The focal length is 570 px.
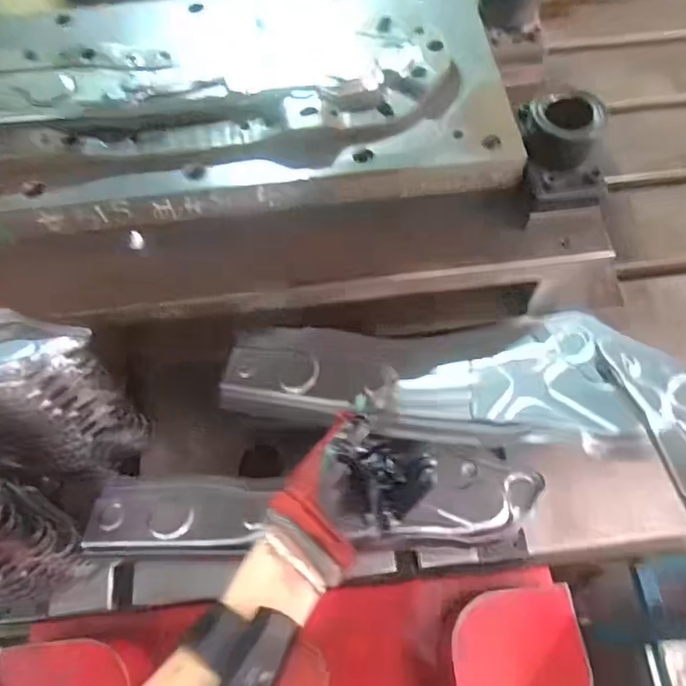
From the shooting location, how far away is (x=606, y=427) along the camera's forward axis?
18.03 inches

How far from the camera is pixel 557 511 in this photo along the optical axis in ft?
2.00

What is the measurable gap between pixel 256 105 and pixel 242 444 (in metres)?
0.36

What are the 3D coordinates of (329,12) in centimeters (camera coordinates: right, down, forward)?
(-1.5, -36.6, 63.8)

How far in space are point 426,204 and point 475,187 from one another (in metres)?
0.05

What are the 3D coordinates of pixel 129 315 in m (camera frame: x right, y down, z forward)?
(-0.215, -0.028, 0.583)

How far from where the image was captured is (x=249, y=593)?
1.364 ft

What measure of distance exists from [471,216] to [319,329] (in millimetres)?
193

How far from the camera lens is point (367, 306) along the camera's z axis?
60.1 centimetres

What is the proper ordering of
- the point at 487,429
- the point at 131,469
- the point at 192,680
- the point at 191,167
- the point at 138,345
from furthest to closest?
the point at 131,469 > the point at 138,345 > the point at 191,167 > the point at 487,429 > the point at 192,680

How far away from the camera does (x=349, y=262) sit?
0.58 meters

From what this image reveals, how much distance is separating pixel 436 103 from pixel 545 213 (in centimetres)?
15.5

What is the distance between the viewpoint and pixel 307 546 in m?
0.43

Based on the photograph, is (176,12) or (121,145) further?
(176,12)

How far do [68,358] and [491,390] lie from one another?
37.1 centimetres

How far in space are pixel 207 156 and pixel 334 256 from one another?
15.3 cm

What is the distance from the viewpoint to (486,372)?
511mm

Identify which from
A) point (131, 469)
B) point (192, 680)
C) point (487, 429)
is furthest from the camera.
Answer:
point (131, 469)

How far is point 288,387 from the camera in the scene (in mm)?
565

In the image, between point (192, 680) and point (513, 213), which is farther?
point (513, 213)

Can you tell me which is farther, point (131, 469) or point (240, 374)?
point (131, 469)

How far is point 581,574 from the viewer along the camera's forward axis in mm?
1421

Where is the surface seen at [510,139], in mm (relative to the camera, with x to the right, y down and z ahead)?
(163, -197, 554)
